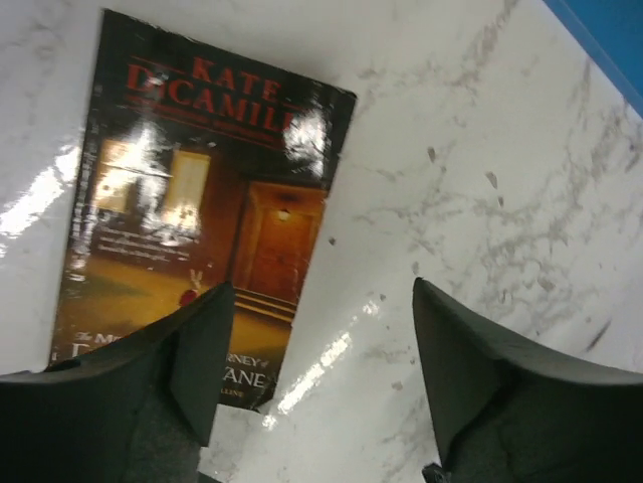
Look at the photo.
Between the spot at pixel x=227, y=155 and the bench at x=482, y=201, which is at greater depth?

bench at x=482, y=201

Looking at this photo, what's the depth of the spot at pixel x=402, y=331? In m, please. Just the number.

0.314

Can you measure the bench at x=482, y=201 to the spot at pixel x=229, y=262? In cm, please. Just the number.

20.2

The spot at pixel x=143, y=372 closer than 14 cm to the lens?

Yes.

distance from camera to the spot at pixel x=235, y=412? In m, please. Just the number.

0.279

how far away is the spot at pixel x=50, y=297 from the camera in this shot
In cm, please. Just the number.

21.7

